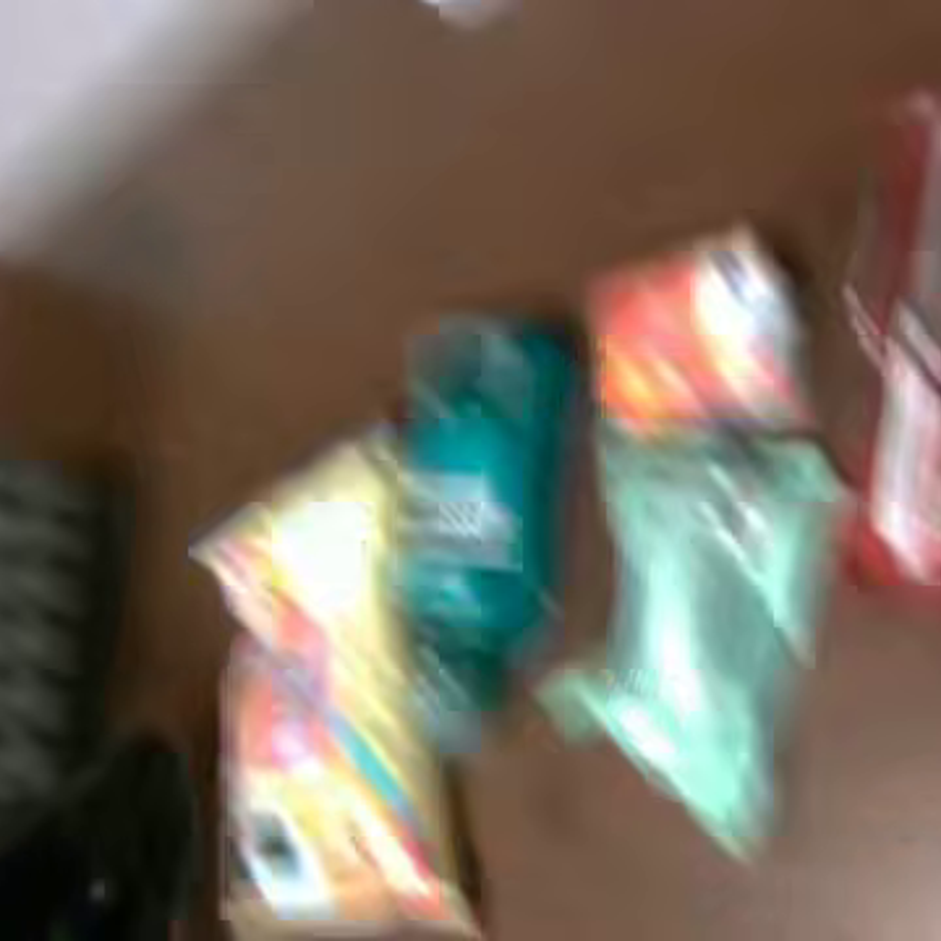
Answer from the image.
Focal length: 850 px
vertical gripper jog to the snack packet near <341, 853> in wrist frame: 22.1 cm down.
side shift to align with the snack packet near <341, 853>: 10.9 cm to the left.
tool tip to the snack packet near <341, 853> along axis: 18.1 cm.
